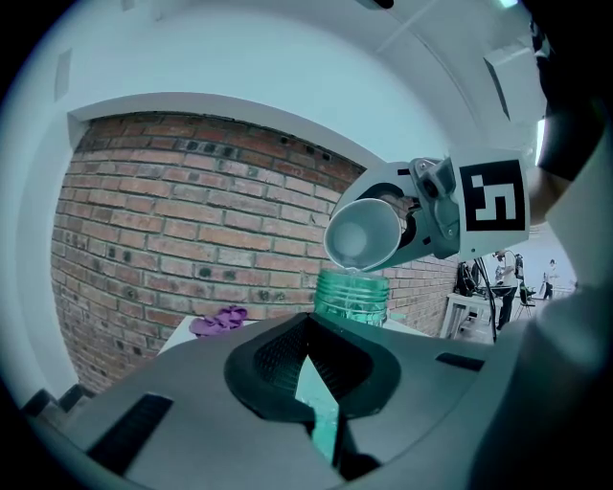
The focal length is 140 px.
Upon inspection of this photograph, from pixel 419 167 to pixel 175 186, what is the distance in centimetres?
59.0

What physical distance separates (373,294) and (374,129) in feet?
2.371

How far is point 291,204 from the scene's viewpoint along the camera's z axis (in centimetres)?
50.4

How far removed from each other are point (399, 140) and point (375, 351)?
3.002ft

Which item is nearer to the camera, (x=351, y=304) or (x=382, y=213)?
(x=351, y=304)

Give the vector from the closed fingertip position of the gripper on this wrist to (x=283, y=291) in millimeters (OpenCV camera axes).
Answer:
(-79, 109, 374)

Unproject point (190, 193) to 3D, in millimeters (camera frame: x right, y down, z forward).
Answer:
(-360, -160, 376)

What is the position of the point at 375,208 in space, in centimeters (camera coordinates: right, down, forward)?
(7.3, -3.7, 13.9)

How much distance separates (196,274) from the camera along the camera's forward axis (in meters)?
0.381

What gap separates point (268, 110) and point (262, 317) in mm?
671

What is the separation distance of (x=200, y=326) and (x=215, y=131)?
25.02 inches

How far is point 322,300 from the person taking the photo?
4.27 inches

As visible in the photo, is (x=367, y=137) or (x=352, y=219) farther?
(x=367, y=137)

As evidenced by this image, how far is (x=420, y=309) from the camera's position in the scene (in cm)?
85.4

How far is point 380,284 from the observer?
10.0cm

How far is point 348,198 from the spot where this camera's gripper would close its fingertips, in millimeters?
130

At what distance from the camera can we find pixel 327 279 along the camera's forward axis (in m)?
0.110

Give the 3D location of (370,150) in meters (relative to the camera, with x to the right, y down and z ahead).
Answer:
(0.253, -0.363, 0.479)

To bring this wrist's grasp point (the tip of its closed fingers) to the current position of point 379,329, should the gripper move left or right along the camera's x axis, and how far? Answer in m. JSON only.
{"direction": "right", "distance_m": 0.037}

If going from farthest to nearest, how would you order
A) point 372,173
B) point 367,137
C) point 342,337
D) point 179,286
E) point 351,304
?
point 367,137
point 179,286
point 372,173
point 351,304
point 342,337

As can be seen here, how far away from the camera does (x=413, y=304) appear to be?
2.654 feet

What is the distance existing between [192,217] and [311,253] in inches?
16.40

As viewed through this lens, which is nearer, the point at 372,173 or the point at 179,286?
the point at 372,173

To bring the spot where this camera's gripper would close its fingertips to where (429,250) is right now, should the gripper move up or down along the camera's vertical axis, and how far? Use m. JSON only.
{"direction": "up", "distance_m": 0.047}

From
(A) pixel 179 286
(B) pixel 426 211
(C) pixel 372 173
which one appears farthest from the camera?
(A) pixel 179 286

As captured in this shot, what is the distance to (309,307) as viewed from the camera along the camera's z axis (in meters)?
0.519

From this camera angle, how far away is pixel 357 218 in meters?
0.150
